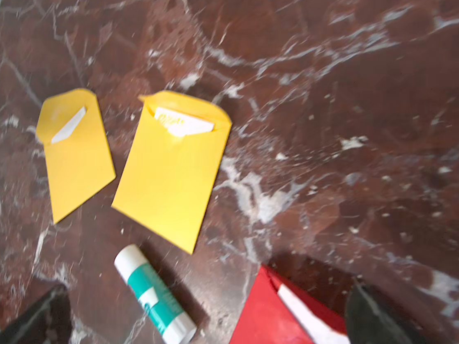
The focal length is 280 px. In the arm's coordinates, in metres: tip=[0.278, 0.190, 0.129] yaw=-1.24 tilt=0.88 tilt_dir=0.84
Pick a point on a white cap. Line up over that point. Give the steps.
White cap: pixel (129, 260)
Spot straight below the gripper: (294, 257)
Gap right in the image ≈ -0.141 m
Gap up in the image ≈ -0.010 m
Image right, in the arm's axes = (cos(yaw), sin(yaw)) = (cos(-1.24), sin(-1.24)) = (0.325, -0.946)
Image up, in the arm's axes = (-sin(yaw), cos(yaw)) = (0.946, 0.325)
Move = gap right * image right + gap up * image up = -0.141 * (0.325, -0.946) + (-0.010) * (0.946, 0.325) = (-0.055, 0.130) m
Goal = tip + move = (0.278, 0.190) + (-0.055, 0.130) = (0.223, 0.320) m
Distance to move = sqrt((-0.055)^2 + 0.130^2) = 0.141 m
Lined up before moving (within 0.02 m)? 0.141 >= 0.02, so no
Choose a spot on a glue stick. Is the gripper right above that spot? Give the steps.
Glue stick: pixel (172, 322)
Spot straight below the gripper: (294, 257)
Gap right in the image ≈ -0.092 m
Gap up in the image ≈ -0.048 m
Image right, in the arm's axes = (cos(yaw), sin(yaw)) = (cos(-1.24), sin(-1.24)) = (0.325, -0.946)
Image up, in the arm's axes = (-sin(yaw), cos(yaw)) = (0.946, 0.325)
Move = gap right * image right + gap up * image up = -0.092 * (0.325, -0.946) + (-0.048) * (0.946, 0.325) = (-0.075, 0.071) m
Goal = tip + move = (0.278, 0.190) + (-0.075, 0.071) = (0.203, 0.261) m
Distance to move = sqrt((-0.075)^2 + 0.071^2) = 0.103 m
Lined up (within 0.02 m)? 0.103 >= 0.02, so no
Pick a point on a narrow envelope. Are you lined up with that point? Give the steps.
Narrow envelope: pixel (164, 190)
Spot straight below the gripper: (294, 257)
Gap right in the image ≈ -0.118 m
Gap up in the image ≈ 0.049 m
Image right, in the arm's axes = (cos(yaw), sin(yaw)) = (cos(-1.24), sin(-1.24)) = (0.325, -0.946)
Image up, in the arm's axes = (-sin(yaw), cos(yaw)) = (0.946, 0.325)
Move = gap right * image right + gap up * image up = -0.118 * (0.325, -0.946) + 0.049 * (0.946, 0.325) = (0.008, 0.128) m
Goal = tip + move = (0.278, 0.190) + (0.008, 0.128) = (0.286, 0.318) m
Distance to move = sqrt(0.008^2 + 0.128^2) = 0.128 m
Lined up (within 0.02 m)? 0.128 >= 0.02, so no
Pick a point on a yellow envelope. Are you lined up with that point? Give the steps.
Yellow envelope: pixel (71, 133)
Spot straight below the gripper: (294, 257)
Gap right in the image ≈ -0.271 m
Gap up in the image ≈ 0.122 m
Image right, in the arm's axes = (cos(yaw), sin(yaw)) = (cos(-1.24), sin(-1.24)) = (0.325, -0.946)
Image up, in the arm's axes = (-sin(yaw), cos(yaw)) = (0.946, 0.325)
Move = gap right * image right + gap up * image up = -0.271 * (0.325, -0.946) + 0.122 * (0.946, 0.325) = (0.027, 0.296) m
Goal = tip + move = (0.278, 0.190) + (0.027, 0.296) = (0.305, 0.486) m
Distance to move = sqrt(0.027^2 + 0.296^2) = 0.297 m
Lined up (within 0.02 m)? 0.297 >= 0.02, so no
